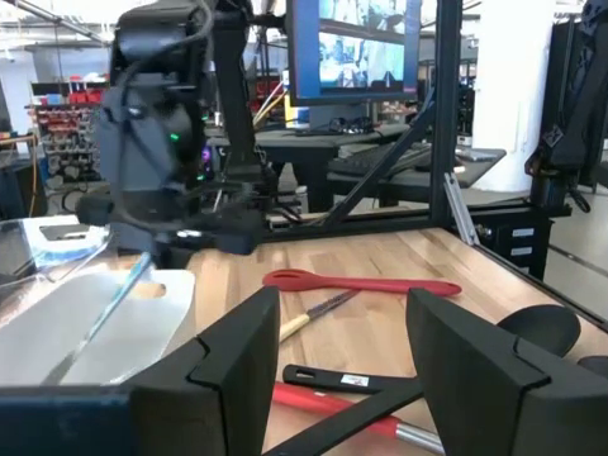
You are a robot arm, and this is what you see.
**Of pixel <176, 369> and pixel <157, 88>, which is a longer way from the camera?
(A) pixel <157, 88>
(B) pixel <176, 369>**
(A) pixel <157, 88>

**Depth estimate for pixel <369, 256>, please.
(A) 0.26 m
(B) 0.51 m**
(B) 0.51 m

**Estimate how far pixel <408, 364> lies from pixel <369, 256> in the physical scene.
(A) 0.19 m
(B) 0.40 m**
(A) 0.19 m

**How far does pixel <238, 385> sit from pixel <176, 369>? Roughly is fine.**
0.01 m

